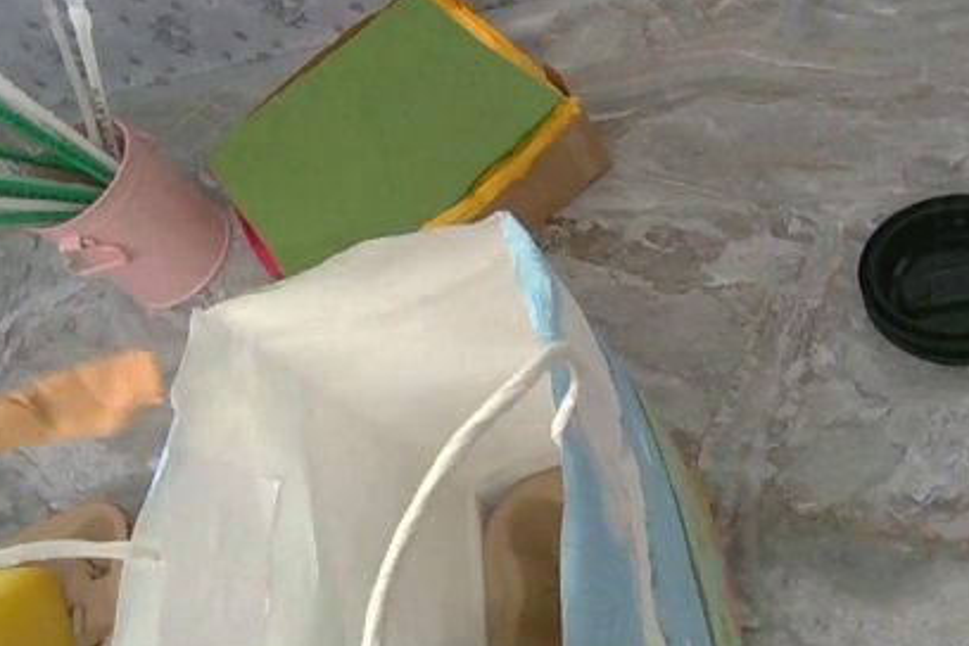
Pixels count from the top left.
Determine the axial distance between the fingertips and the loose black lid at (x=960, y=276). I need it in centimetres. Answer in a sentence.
Looking down the gripper's axis, the fingertips are behind the loose black lid at (x=960, y=276) by 34.5 centimetres.
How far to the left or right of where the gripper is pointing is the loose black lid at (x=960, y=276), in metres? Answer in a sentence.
The left/right displacement of the loose black lid at (x=960, y=276) relative to the tool tip is 0.223 metres right.
